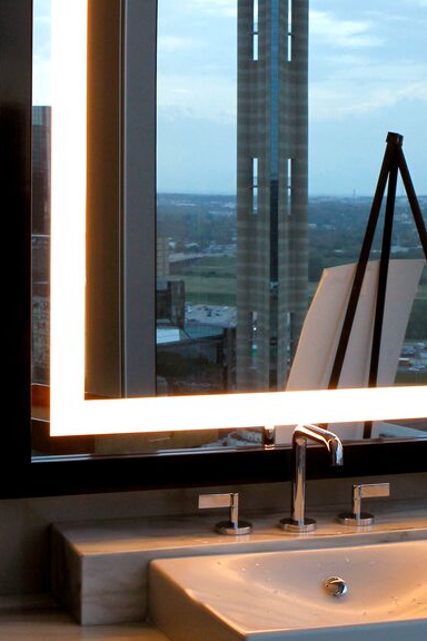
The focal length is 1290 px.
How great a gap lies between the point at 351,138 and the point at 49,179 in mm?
535

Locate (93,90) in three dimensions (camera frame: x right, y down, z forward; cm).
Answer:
(-19, -37, 206)

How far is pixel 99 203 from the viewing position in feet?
6.86

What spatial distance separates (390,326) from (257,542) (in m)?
0.45

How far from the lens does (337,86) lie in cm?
219

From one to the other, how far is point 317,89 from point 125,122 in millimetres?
346

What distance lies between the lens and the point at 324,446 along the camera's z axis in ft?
7.15

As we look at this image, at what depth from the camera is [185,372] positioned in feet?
7.05

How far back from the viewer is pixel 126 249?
6.92 feet

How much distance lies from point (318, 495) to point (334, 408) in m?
0.18

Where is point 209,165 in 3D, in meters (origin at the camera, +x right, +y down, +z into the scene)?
(-0.01, -0.26, 2.14)

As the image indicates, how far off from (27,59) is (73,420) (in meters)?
0.58

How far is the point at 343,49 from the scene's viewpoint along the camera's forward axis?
2.20 meters

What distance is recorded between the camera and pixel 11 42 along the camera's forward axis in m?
2.02

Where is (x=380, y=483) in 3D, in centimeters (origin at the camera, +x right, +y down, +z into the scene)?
(30, 29, 229)

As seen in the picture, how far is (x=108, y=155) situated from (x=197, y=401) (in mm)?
433

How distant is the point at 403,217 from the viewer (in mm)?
2236

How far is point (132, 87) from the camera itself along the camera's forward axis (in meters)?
2.09
